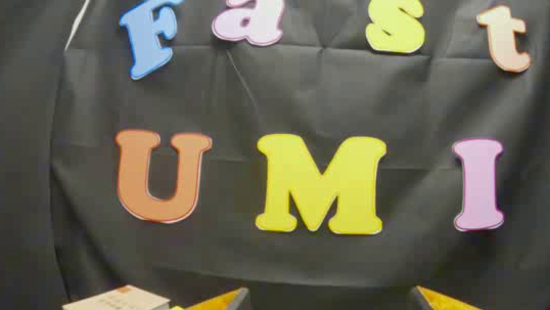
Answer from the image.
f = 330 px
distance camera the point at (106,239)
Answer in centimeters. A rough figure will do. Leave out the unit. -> 95
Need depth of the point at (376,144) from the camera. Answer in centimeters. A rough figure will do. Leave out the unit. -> 88
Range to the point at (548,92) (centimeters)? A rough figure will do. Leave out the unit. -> 79
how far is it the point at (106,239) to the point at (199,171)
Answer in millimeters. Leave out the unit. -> 437
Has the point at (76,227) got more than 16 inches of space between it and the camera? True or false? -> true
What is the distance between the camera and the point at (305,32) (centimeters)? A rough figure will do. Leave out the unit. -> 95
